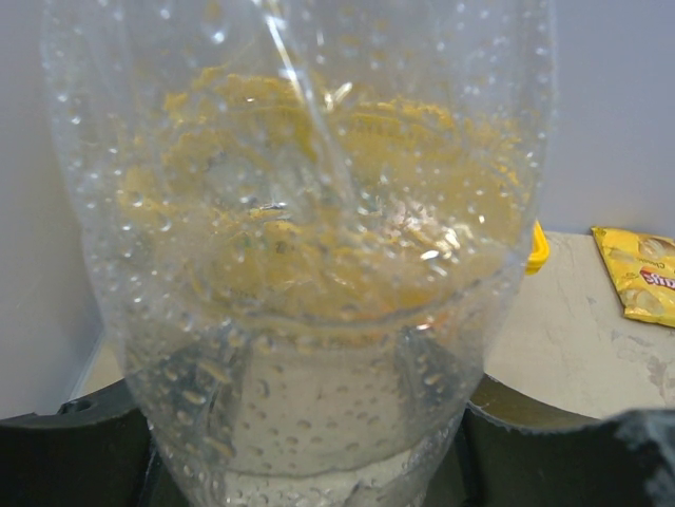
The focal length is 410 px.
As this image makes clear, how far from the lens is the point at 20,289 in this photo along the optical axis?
42.8 centimetres

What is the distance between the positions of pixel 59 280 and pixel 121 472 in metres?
0.53

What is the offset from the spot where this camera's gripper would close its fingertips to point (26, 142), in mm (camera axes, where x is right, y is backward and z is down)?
(-318, -269, -142)

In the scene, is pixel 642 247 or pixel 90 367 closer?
pixel 90 367

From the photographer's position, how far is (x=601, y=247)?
80.8 centimetres

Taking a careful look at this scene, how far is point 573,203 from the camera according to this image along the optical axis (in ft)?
2.62

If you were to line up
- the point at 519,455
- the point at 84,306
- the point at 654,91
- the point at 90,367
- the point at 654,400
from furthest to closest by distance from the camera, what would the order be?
the point at 654,91, the point at 654,400, the point at 84,306, the point at 90,367, the point at 519,455

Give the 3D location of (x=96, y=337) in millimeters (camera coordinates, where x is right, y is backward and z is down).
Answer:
(-345, -567, 112)

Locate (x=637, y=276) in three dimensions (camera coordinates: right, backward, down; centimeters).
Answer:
(53.3, -73.9, 3.5)

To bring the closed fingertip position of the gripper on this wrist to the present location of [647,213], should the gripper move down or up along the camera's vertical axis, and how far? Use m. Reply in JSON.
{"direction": "up", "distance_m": 0.111}

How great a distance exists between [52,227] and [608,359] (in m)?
0.79

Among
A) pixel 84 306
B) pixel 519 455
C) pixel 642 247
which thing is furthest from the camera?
pixel 642 247

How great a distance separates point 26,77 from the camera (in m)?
0.41

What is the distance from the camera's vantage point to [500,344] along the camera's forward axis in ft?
2.06

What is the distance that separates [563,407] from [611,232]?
0.44m

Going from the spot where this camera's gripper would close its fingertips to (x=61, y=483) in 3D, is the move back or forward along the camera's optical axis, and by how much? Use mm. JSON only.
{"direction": "back", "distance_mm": 95}

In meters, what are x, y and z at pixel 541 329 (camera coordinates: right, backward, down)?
(0.318, -0.659, 0.116)

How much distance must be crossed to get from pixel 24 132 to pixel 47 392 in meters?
0.30

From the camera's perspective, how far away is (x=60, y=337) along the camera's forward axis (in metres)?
0.51

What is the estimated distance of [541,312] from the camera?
68.5 cm

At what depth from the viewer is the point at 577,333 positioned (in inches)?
26.16

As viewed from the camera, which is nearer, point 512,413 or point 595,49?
point 512,413

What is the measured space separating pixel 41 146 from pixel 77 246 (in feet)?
0.45

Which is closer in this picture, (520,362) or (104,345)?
(104,345)

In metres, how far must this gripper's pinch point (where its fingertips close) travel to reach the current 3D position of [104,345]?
0.51

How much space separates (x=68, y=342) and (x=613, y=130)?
891mm

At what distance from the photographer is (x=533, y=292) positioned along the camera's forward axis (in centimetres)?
71.5
